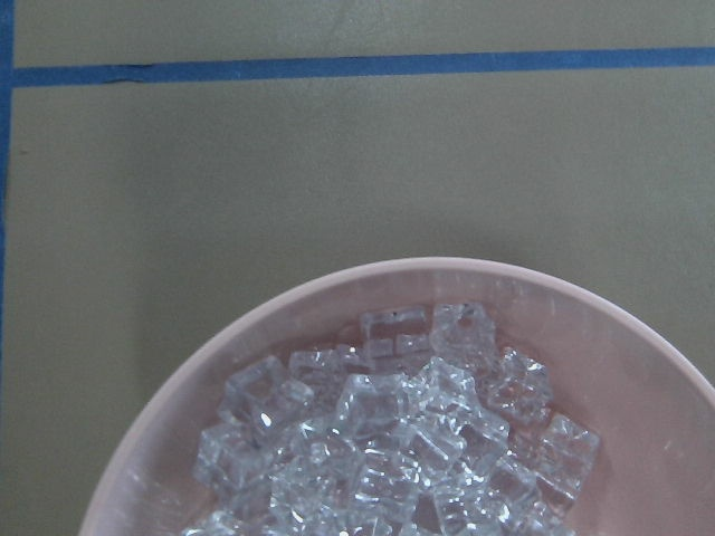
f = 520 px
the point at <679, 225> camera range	25.9 centimeters.
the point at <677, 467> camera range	17.1 centimeters.
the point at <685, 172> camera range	26.1 centimeters.
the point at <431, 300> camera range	17.1 centimeters.
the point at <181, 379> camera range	14.3 centimeters.
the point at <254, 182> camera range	25.1 centimeters.
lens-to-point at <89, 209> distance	24.7 centimeters.
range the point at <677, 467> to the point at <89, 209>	26.4 centimeters.
